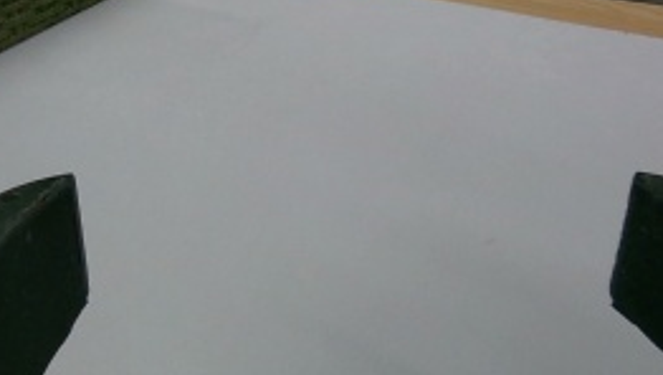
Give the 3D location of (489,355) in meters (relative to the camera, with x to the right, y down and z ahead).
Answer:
(0.059, 0.063, 0.213)

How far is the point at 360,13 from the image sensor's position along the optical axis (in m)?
0.430

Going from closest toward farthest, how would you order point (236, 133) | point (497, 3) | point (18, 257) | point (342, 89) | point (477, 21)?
1. point (18, 257)
2. point (236, 133)
3. point (342, 89)
4. point (477, 21)
5. point (497, 3)

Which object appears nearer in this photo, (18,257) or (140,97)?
(18,257)

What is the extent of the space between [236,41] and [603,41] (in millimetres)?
257

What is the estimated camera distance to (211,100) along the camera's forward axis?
357 mm

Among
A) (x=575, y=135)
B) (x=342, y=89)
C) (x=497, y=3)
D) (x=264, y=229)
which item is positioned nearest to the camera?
(x=264, y=229)

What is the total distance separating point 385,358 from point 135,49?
319mm

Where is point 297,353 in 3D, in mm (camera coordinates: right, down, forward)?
(-14, 64, 218)

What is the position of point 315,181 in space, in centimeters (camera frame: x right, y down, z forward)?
(-0.9, -0.4, 29.2)

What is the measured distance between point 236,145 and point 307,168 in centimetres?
4.9

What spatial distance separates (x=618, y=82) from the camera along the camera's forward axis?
1.099 feet

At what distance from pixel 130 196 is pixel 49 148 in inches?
3.28

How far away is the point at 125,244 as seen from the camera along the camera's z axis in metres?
0.267

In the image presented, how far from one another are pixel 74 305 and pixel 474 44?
1.137 feet

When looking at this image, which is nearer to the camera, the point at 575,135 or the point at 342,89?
the point at 575,135

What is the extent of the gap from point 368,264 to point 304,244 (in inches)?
1.25

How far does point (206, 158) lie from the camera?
1.026ft

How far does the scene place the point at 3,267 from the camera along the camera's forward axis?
7.0cm

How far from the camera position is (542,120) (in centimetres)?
31.4

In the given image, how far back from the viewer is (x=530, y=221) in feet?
0.855

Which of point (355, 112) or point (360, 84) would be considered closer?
point (355, 112)

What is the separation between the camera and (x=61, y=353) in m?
0.223
